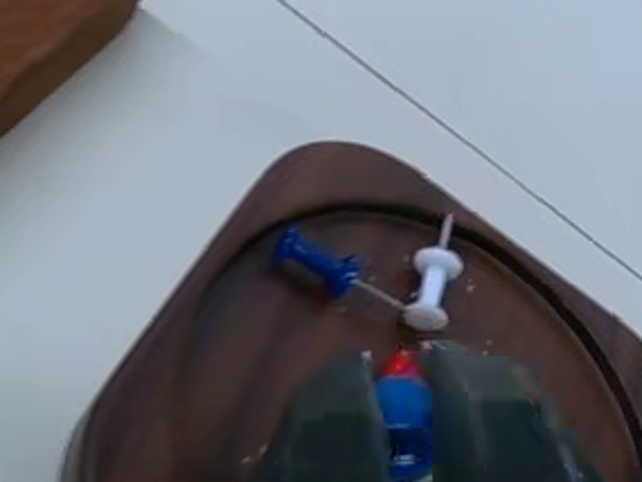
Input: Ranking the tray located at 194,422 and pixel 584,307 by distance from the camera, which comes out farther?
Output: Pixel 584,307 is the more distant one.
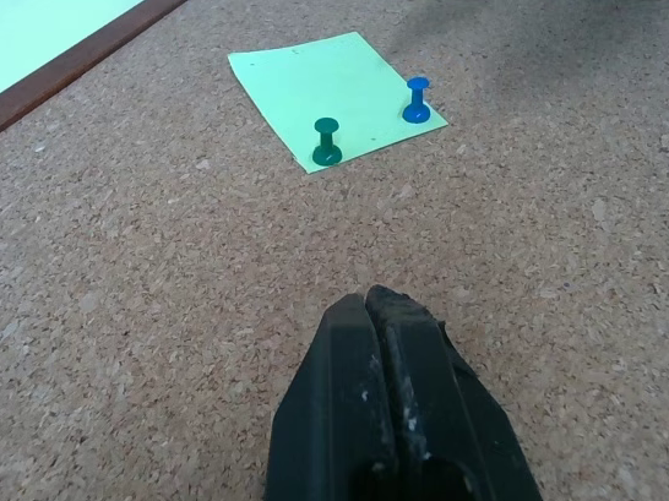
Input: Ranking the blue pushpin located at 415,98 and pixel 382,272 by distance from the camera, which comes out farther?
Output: The blue pushpin located at 415,98 is the more distant one.
